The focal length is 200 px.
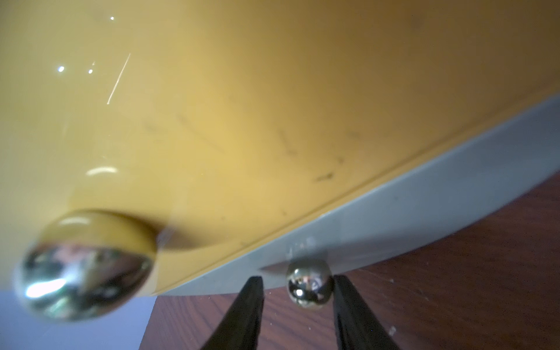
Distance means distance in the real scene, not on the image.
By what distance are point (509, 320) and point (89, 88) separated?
0.160 m

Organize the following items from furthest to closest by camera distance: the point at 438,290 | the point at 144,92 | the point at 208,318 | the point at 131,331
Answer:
the point at 131,331 > the point at 208,318 > the point at 438,290 > the point at 144,92

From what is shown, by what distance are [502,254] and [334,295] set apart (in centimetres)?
8.2

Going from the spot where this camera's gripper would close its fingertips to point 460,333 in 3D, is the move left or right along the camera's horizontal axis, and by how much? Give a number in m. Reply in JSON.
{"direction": "right", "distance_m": 0.082}

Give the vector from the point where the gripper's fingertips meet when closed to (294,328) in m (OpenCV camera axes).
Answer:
(0.005, 0.062, 0.059)

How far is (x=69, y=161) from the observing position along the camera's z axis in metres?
0.044

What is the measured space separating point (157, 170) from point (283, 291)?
0.531 feet

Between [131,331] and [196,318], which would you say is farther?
[131,331]

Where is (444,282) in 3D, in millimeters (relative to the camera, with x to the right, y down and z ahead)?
(83, 53, 103)

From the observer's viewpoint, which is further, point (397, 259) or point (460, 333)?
point (397, 259)

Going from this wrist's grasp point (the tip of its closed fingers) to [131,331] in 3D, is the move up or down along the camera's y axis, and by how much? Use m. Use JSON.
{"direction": "down", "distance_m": 0.244}

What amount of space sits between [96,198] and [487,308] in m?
0.156

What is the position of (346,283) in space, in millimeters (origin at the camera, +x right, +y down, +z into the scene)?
(26, 44, 85)

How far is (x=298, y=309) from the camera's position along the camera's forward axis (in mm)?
157

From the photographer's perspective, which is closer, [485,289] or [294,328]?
[485,289]

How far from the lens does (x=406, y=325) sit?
0.108 metres

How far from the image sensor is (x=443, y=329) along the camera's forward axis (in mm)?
97

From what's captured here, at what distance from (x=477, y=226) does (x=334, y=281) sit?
3.18 inches

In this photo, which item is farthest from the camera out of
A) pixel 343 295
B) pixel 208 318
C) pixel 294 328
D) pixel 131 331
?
pixel 131 331

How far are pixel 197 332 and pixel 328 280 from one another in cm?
25.1

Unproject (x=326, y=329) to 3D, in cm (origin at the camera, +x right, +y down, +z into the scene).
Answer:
(2.7, 10.0, 13.7)

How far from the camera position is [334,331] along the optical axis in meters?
0.132

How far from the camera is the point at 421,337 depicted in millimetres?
102

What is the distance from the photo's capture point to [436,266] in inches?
4.24

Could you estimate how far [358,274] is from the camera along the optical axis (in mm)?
134

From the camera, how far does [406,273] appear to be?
0.116m

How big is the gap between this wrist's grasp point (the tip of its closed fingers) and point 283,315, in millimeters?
92
